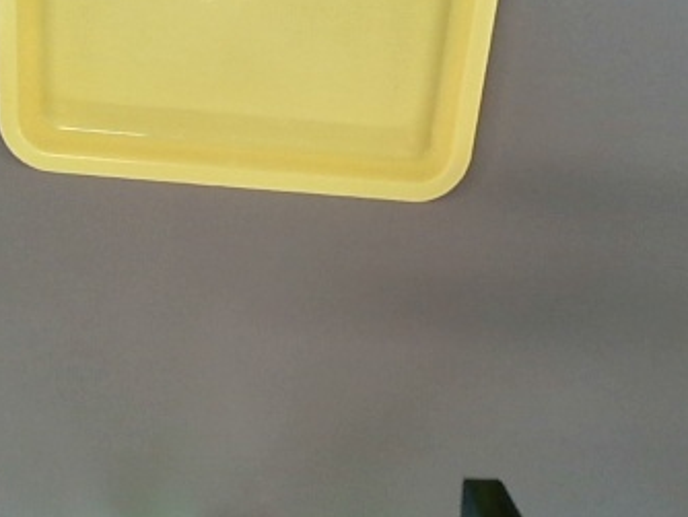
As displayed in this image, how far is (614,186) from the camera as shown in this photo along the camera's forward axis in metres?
0.611

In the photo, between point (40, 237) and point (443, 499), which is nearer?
point (40, 237)

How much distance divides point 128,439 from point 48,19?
34.6cm

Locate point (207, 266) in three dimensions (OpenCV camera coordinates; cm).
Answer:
(-10.6, 0.6, 61.2)

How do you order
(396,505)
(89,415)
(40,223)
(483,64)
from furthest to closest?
1. (396,505)
2. (89,415)
3. (40,223)
4. (483,64)

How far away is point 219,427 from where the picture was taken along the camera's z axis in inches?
26.30

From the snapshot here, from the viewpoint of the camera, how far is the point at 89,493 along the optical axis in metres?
0.685

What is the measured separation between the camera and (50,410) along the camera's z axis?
2.136 ft

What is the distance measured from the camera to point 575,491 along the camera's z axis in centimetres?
71.6

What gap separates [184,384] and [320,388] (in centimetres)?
11.1

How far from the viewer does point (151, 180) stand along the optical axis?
1.821 feet

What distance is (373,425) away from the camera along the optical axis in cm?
67.7

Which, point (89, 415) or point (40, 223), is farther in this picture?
point (89, 415)

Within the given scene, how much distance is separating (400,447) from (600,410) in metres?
0.169

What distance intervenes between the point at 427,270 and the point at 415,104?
131 millimetres

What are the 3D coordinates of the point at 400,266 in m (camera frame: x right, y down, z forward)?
(0.043, 0.006, 0.623)

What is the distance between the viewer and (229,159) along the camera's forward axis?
0.568 metres

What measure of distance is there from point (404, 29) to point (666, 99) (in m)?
0.199

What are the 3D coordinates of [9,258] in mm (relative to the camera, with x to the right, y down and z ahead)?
(-258, 0, 598)

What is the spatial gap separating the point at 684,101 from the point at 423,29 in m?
0.200

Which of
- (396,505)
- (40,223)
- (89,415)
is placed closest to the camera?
(40,223)

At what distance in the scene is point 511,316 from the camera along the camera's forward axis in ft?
2.122
